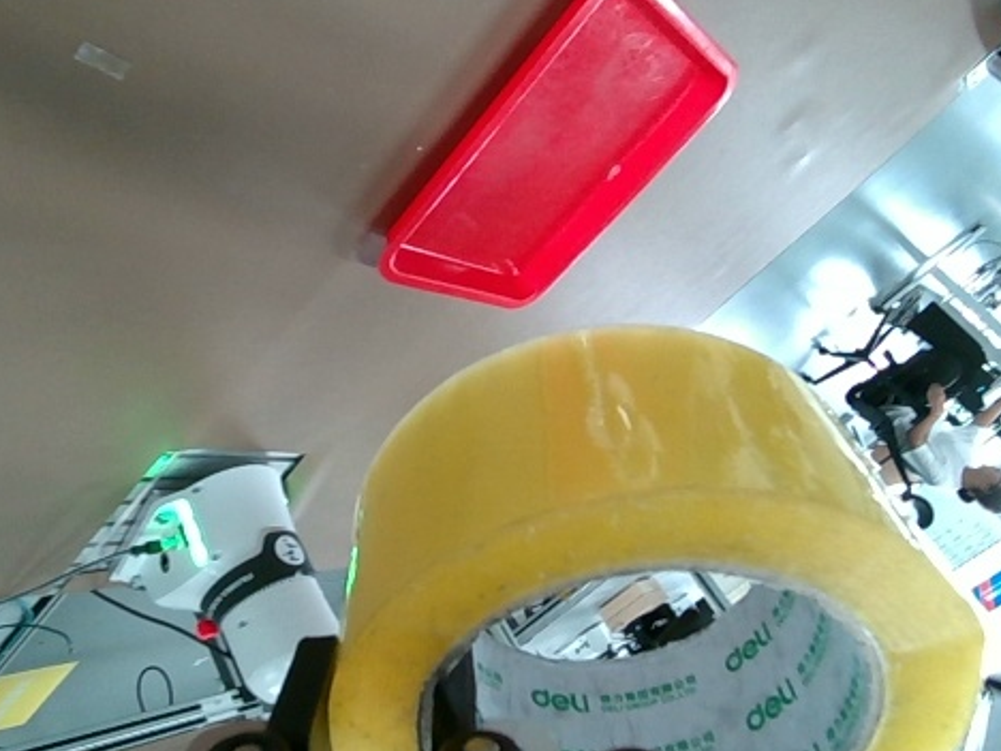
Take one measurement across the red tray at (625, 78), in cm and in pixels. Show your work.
True size: about 33.4 cm
Opposite edges: (447, 292), (681, 11)
Apparent size = sqrt((681 - 447)^2 + (292 - 11)^2) = 366 px
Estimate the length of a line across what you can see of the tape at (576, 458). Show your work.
True size: about 9.4 cm
Opposite edges: (352, 589), (957, 592)
Apparent size = sqrt((957 - 352)^2 + (592 - 589)^2) = 605 px
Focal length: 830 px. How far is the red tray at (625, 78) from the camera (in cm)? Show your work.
Distance = focal length * true size / apparent size = 830 * 33.4 / 366 = 75.7 cm
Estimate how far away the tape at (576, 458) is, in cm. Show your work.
Distance = focal length * true size / apparent size = 830 * 9.4 / 605 = 12.9 cm
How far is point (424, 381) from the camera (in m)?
1.05
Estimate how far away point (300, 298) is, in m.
0.78
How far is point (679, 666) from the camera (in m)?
0.19
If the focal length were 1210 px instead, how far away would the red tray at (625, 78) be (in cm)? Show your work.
Distance = focal length * true size / apparent size = 1210 * 33.4 / 366 = 110.4 cm
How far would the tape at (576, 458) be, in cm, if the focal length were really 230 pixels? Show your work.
Distance = focal length * true size / apparent size = 230 * 9.4 / 605 = 3.6 cm
